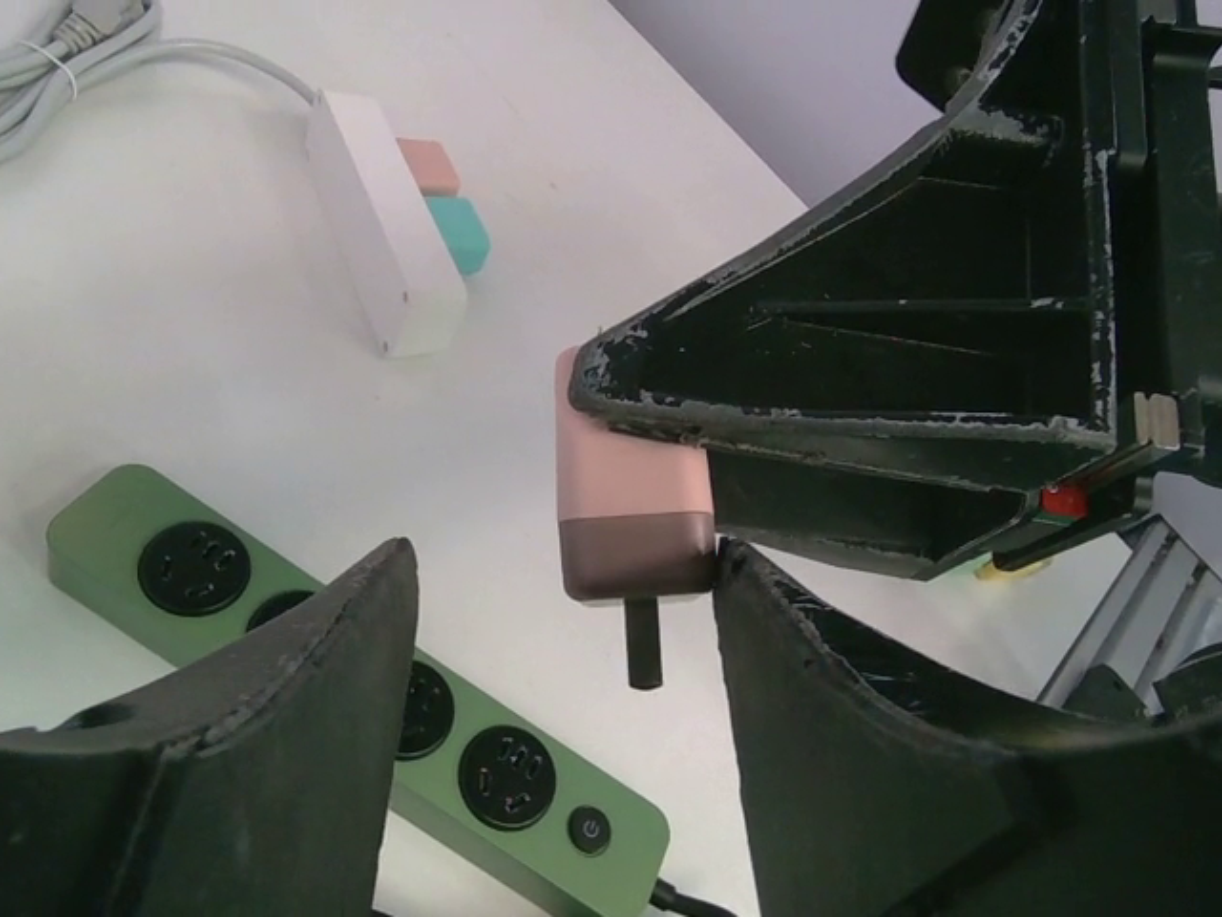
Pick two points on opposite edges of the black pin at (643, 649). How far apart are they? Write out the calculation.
Actual size: about 1.7 cm
Endpoints: (640, 598), (646, 690)
Apparent size = sqrt((646 - 640)^2 + (690 - 598)^2) = 92 px
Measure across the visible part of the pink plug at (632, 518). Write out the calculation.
Actual size: about 2.6 cm
Endpoints: (558, 520), (713, 517)
Apparent size = sqrt((713 - 558)^2 + (520 - 517)^2) = 155 px
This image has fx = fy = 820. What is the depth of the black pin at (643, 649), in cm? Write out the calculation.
Distance from the camera = focal length * actual size / apparent size = 820 * 1.7 / 92 = 15.2 cm
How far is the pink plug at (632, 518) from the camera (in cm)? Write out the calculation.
Distance from the camera = focal length * actual size / apparent size = 820 * 2.6 / 155 = 13.8 cm
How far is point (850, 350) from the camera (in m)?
0.137
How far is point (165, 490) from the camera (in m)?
0.301
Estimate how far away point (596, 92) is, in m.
0.658
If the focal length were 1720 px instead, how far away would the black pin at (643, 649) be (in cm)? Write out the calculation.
Distance from the camera = focal length * actual size / apparent size = 1720 * 1.7 / 92 = 31.8 cm
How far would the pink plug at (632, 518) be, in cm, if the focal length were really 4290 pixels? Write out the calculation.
Distance from the camera = focal length * actual size / apparent size = 4290 * 2.6 / 155 = 72.0 cm
